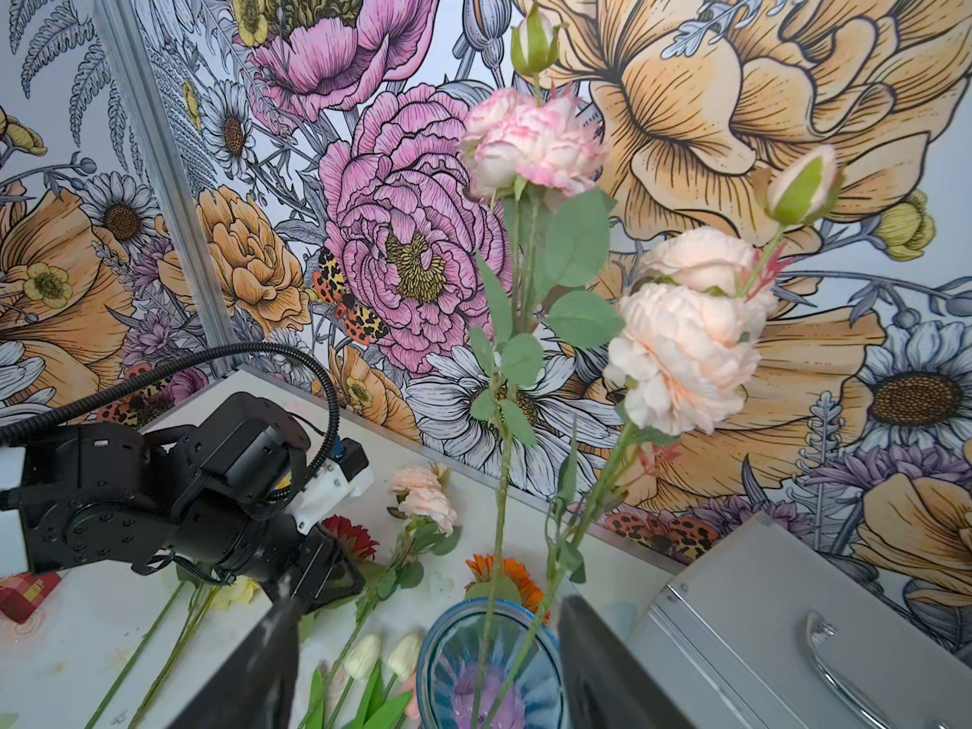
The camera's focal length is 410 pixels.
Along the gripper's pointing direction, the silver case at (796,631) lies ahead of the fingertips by 15.7 cm.
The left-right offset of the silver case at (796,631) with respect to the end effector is 30.5 cm right.
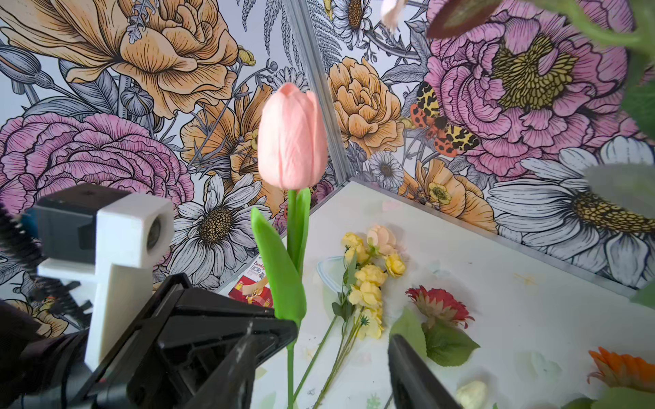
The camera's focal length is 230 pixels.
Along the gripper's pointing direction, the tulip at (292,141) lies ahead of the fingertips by 5.1 cm.
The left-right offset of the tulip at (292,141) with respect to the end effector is 1.5 cm left.
